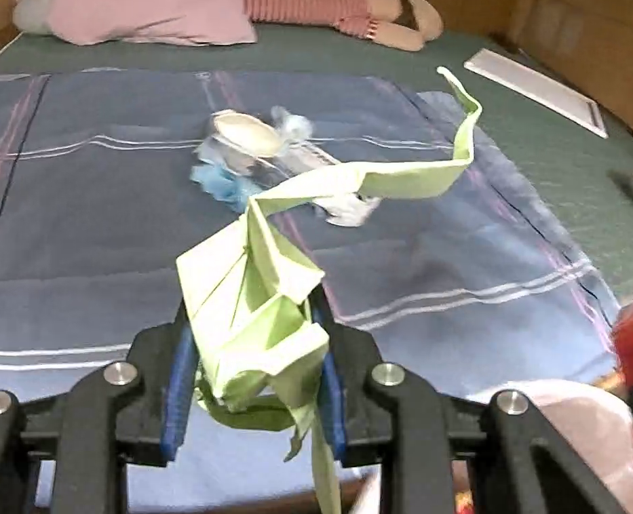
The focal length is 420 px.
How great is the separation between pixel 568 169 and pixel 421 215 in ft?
1.570

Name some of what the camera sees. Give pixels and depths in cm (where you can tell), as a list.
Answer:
- bag [602,442]
- striped plush toy [337,5]: 104.3 cm
- white board [534,89]: 109.6 cm
- crumpled green paper wrapper [262,320]: 9.0 cm
- green mattress [574,137]: 90.4 cm

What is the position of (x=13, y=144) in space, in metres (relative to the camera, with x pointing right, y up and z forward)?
(-0.398, 0.138, 0.430)

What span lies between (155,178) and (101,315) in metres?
0.199

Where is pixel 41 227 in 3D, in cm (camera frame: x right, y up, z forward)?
(-27.3, 2.2, 35.3)

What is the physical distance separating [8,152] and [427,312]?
1.751ft

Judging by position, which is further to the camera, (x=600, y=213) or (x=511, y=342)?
(x=600, y=213)

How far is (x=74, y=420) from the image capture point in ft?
0.198

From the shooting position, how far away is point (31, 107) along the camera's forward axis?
0.499 metres

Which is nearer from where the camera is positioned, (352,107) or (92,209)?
(92,209)

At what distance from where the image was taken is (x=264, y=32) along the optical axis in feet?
3.134

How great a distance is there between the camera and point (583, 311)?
17.37 inches

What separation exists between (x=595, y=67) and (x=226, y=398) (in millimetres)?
1733

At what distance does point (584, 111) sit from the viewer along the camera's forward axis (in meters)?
1.108

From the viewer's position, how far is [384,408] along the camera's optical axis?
76mm

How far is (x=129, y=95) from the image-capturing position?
1.894ft

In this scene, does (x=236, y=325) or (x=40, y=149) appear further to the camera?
(x=40, y=149)

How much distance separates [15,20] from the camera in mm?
696
